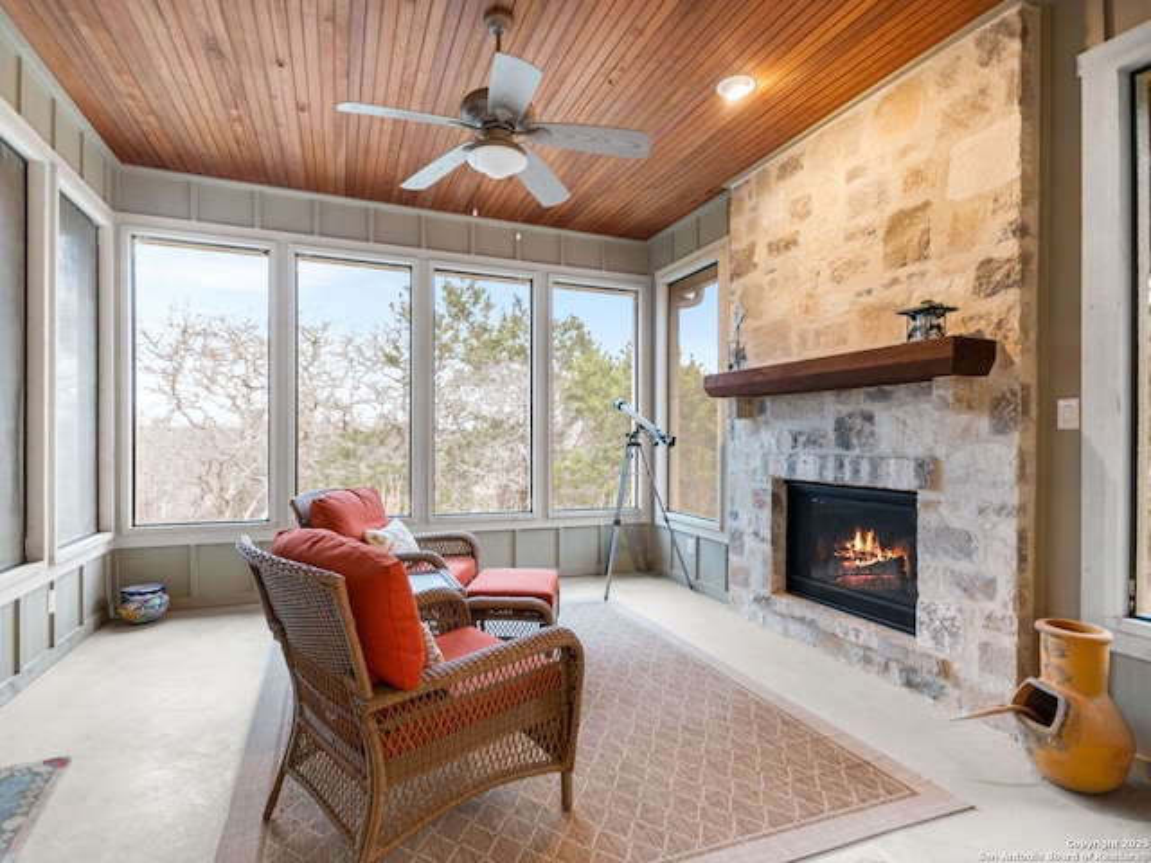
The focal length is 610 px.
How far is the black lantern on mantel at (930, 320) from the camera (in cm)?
276.7
